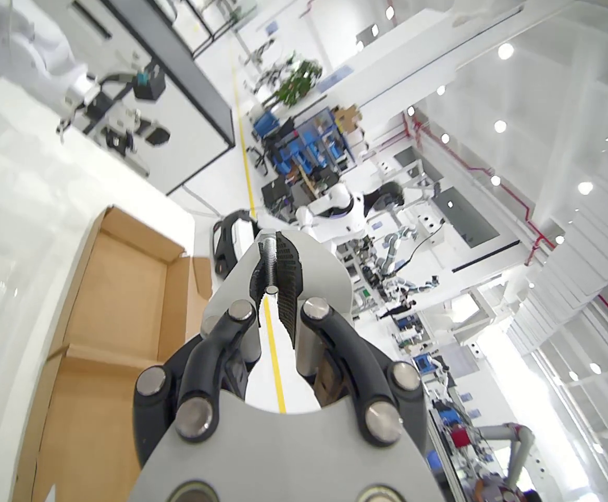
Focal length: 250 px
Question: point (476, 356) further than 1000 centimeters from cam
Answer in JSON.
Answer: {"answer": false}

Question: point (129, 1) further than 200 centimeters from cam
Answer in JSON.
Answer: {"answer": false}

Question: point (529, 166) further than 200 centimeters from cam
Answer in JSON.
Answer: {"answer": true}

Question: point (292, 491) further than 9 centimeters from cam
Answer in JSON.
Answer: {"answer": false}

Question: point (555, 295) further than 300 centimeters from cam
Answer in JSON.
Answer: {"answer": true}

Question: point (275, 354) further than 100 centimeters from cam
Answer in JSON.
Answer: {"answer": true}

